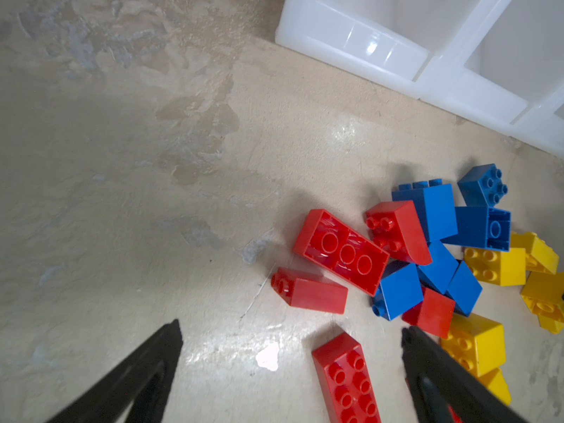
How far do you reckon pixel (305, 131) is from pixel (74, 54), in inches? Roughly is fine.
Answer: roughly 6 inches
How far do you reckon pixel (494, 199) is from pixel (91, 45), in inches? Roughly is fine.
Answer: roughly 13 inches
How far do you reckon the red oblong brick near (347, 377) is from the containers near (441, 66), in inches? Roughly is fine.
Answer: roughly 8 inches
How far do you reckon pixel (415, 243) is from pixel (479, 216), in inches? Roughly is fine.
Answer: roughly 3 inches
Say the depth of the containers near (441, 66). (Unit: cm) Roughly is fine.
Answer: roughly 16 centimetres
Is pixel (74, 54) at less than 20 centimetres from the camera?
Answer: yes
